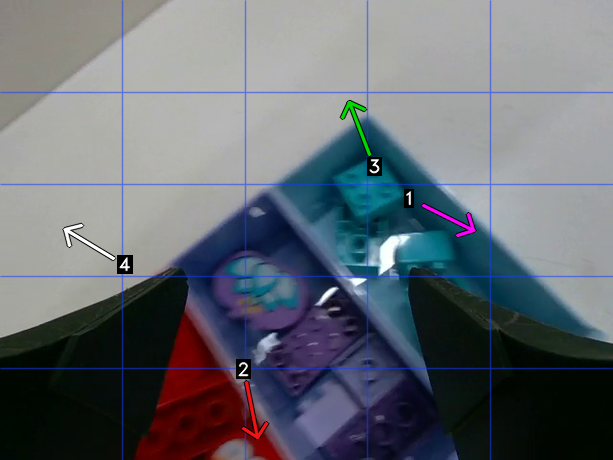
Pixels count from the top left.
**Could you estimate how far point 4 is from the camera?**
Point 4 sits about 31.8 cm away.

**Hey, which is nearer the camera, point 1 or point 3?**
Point 1 is closer.

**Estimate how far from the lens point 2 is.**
It's 19.2 cm away.

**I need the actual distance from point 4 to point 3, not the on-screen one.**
Around 26.4 cm.

